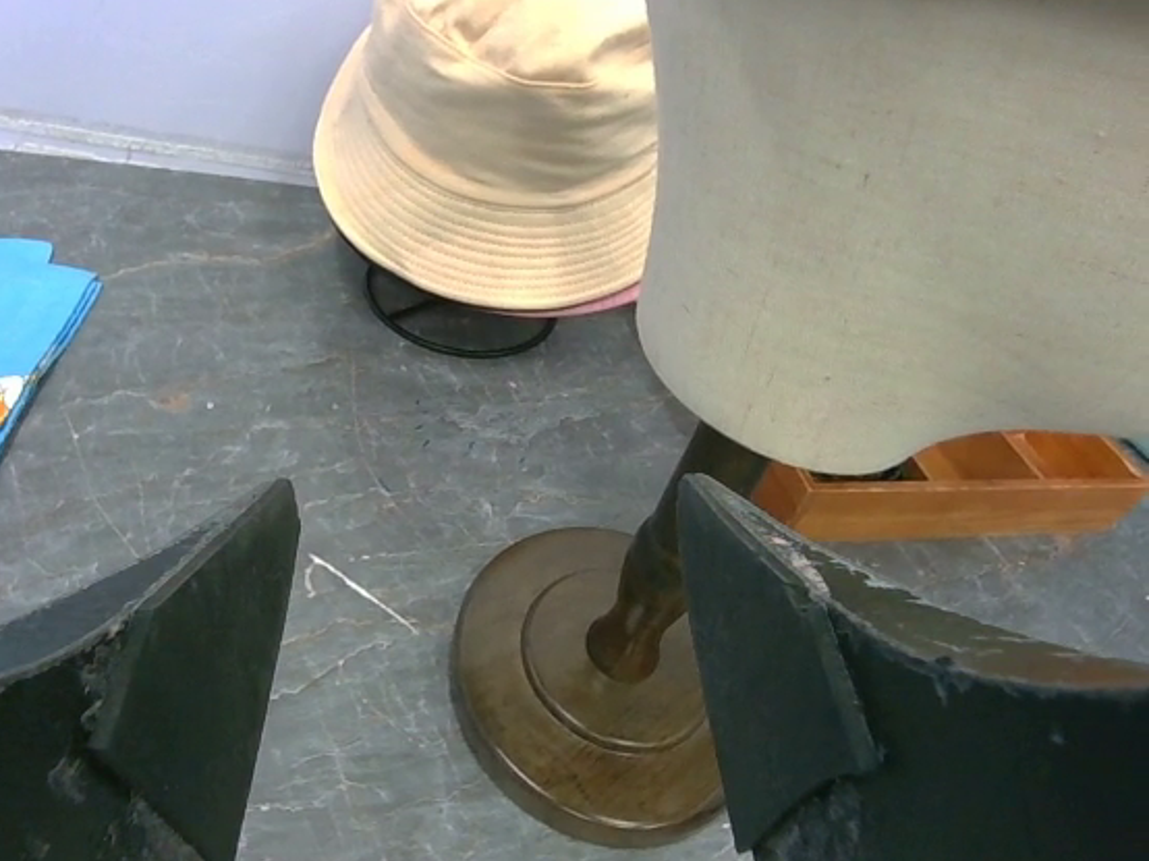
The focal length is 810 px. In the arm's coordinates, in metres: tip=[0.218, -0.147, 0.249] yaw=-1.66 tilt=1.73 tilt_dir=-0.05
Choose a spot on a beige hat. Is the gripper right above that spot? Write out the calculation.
Beige hat: at (488, 131)
Where the gripper would land: below the picture
Error right in the picture ≈ 0.015 m
Error up in the picture ≈ 0.312 m
Picture right, in the arm's axes = (cos(yaw), sin(yaw)) = (cos(-1.66), sin(-1.66)) = (-0.089, -0.996)
Picture up, in the arm's axes = (-sin(yaw), cos(yaw)) = (0.996, -0.089)
Move = error right * picture right + error up * picture up = 0.015 * (-0.089, -0.996) + 0.312 * (0.996, -0.089) = (0.309, -0.043) m
New position = tip + move = (0.218, -0.147) + (0.309, -0.043) = (0.527, -0.190) m
Distance to move = sqrt(0.309^2 + (-0.043)^2) = 0.312 m
Lined up (within 0.02 m)? 0.312 >= 0.02, so no
